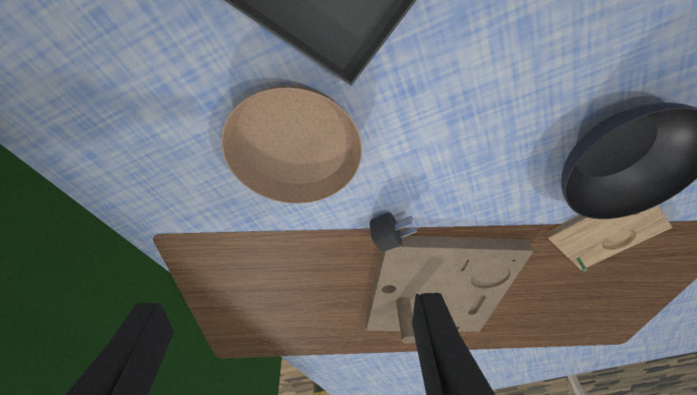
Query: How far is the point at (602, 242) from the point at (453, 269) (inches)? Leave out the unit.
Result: 7
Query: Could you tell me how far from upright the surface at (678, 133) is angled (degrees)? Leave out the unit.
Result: 48
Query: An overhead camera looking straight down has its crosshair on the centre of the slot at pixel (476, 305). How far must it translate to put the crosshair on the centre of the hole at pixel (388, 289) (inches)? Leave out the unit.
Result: 5
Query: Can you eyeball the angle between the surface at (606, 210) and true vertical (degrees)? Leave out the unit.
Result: 17
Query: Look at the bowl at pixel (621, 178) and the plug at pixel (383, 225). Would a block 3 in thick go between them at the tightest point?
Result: Yes.
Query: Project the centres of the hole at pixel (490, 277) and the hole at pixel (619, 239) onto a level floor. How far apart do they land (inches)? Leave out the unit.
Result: 6
